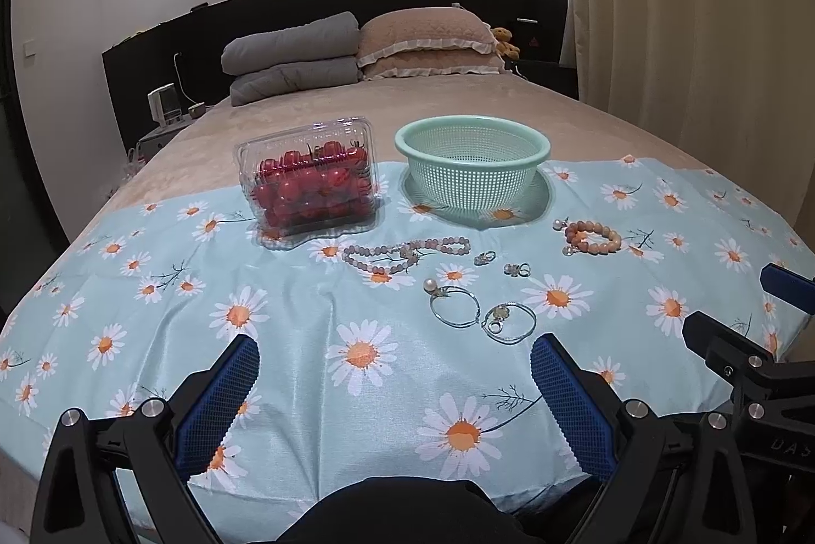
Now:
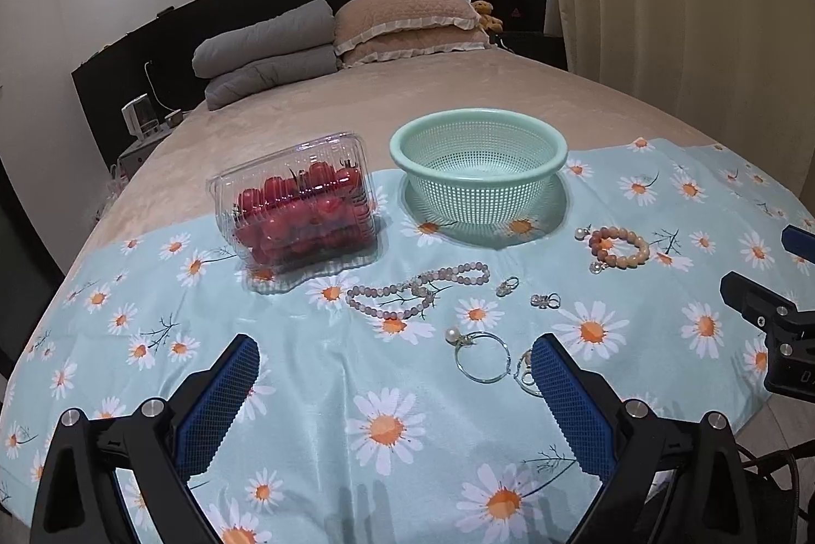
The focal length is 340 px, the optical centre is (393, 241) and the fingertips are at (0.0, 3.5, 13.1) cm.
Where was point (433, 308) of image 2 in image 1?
[416, 266]
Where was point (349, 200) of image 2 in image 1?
[355, 173]
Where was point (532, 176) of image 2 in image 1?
[514, 164]
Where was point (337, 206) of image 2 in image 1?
[344, 180]
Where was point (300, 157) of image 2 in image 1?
[317, 134]
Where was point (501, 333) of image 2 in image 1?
[474, 291]
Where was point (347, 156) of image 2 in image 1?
[357, 139]
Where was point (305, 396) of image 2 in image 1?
[295, 323]
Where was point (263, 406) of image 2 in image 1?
[255, 331]
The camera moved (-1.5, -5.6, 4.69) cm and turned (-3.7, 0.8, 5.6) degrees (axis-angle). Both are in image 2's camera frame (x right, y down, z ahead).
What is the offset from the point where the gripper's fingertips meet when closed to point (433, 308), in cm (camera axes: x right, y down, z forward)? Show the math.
In image 1: (416, 266)
Lens distortion: small
Corrected for the turn = (416, 266) rotated by (3.7, -0.8, -5.6) degrees = (412, 242)
Parallax in y = 242 - 308 = -66 px
Pixels from centre = 242 - 241 = 1 px
Depth = (focal length * move down - pixels from centre * move ahead) / parallax = (340 * (-5.6) - 1 * 4.69) / (-66) = (-1904 - 4.69) / (-66) = -1908.69 / (-66) = 28.9 cm
Right of the camera = (x - centre x) * depth / focal length = (433 - 393) * 28.9 / 340 = 3.4 cm
Down from the camera = (y - centre y) * depth / focal length = (308 - 241) * 28.9 / 340 = 5.7 cm
Offset = (right, down, depth) - fingertips = (3.4, 5.7, 28.9) - (0.0, 3.5, 13.1) = (3.4, 2.2, 15.8) cm
Would closing now pinch that exact spot? no
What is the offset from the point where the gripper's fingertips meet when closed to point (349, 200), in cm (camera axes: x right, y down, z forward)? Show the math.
In image 1: (355, 173)
Lens distortion: small
Corrected for the turn = (355, 173) rotated by (3.7, -0.8, -5.6) degrees = (342, 154)
Parallax in y = 154 - 200 = -46 px
Pixels from centre = 154 - 241 = -87 px
Depth = (focal length * move down - pixels from centre * move ahead) / parallax = (340 * (-5.6) - (-87) * 4.69) / (-46) = (-1904 - (-408.03)) / (-46) = -1495.97 / (-46) = 32.5 cm
Right of the camera = (x - centre x) * depth / focal length = (349 - 393) * 32.5 / 340 = -4.2 cm
Down from the camera = (y - centre y) * depth / focal length = (200 - 241) * 32.5 / 340 = -3.9 cm
Offset = (right, down, depth) - fingertips = (-4.2, -3.9, 32.5) - (0.0, 3.5, 13.1) = (-4.2, -7.4, 19.4) cm
Would closing now pinch that exact spot? no
